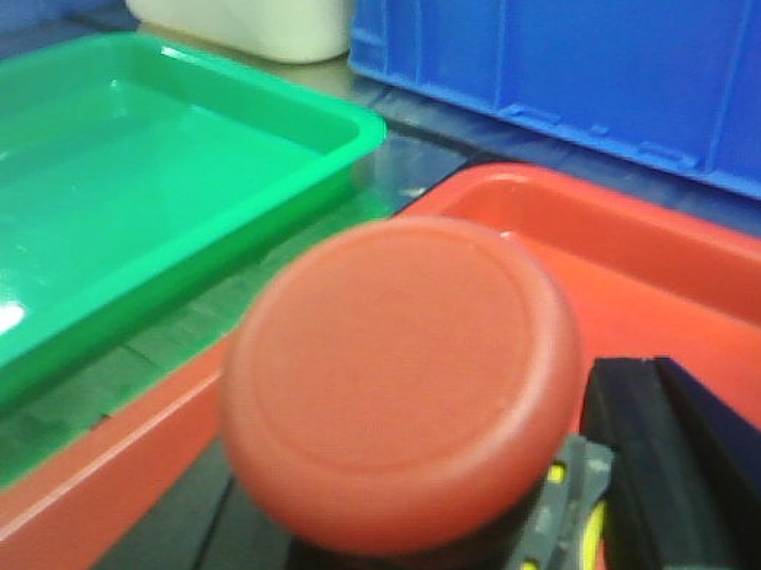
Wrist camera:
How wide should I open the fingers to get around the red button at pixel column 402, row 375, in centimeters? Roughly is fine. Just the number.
4

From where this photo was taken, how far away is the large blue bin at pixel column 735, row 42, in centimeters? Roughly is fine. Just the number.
36

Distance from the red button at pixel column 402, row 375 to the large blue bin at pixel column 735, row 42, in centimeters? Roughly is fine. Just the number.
34

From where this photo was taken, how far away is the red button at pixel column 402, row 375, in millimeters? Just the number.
75

